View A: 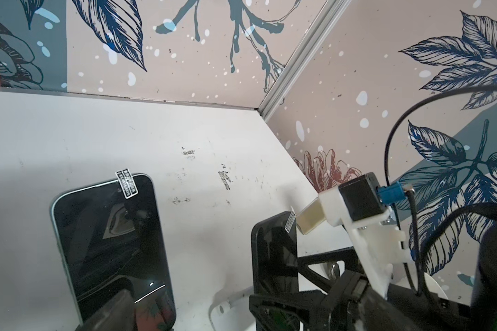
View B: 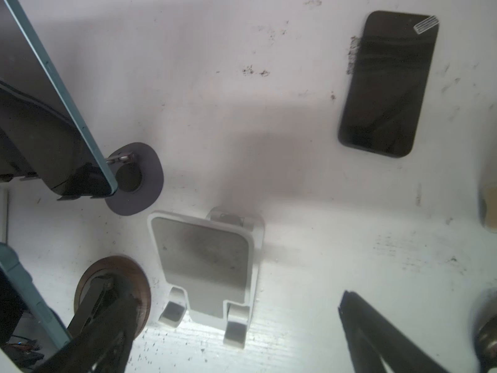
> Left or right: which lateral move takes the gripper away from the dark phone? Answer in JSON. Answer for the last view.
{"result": "left"}
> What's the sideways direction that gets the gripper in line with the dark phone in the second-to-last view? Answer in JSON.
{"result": "left"}
